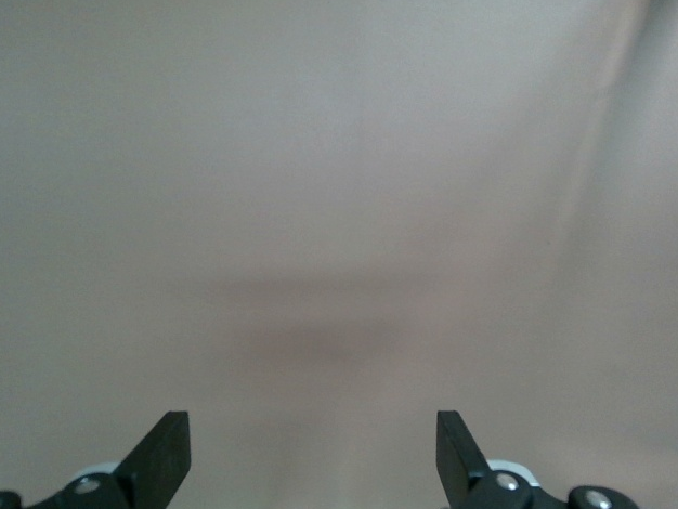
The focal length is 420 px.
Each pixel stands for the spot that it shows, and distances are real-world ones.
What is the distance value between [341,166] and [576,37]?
0.34 metres

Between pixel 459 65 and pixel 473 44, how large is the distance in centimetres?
3.0

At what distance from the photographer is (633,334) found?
2.028 feet

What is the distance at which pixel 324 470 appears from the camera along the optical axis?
2.137ft

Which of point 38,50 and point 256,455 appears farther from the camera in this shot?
point 256,455

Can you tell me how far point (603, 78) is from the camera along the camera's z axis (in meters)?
0.55

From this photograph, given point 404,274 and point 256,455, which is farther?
point 256,455

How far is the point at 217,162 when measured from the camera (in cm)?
56.2

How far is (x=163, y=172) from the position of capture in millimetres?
562

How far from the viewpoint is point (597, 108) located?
0.56 metres

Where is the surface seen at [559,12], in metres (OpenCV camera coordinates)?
(0.281, -0.308, 0.531)

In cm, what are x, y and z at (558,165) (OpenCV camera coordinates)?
(29.9, -12.2, 56.9)

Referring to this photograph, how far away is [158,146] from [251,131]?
0.411 ft

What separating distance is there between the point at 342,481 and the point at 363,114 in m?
0.55

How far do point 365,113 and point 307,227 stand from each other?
0.561 ft

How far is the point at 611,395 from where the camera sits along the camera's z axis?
0.64 metres

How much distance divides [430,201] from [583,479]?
51.6cm

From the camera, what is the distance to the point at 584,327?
614 millimetres

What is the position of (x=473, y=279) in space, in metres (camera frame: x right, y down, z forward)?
(0.193, 0.036, 0.598)

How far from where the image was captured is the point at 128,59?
53.3cm
